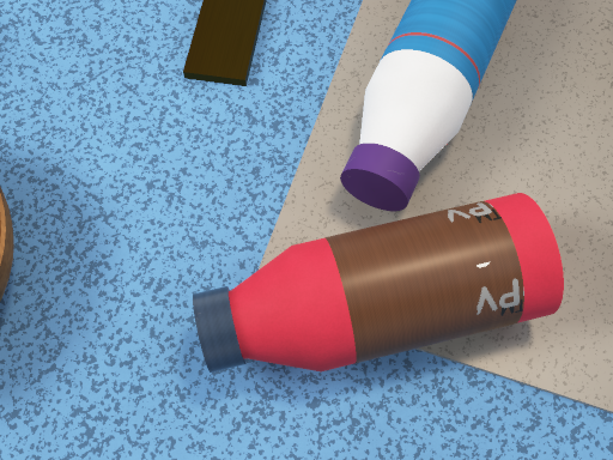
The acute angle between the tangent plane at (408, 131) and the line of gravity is 66 degrees.
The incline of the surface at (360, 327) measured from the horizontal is 43 degrees.
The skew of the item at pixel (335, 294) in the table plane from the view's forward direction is 78 degrees.
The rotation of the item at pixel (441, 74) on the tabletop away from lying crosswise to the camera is 65 degrees.
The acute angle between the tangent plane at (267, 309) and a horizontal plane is 25 degrees.
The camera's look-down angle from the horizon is 67 degrees.
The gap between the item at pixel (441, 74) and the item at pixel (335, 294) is 0.9cm.
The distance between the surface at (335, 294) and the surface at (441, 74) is 10.4cm.
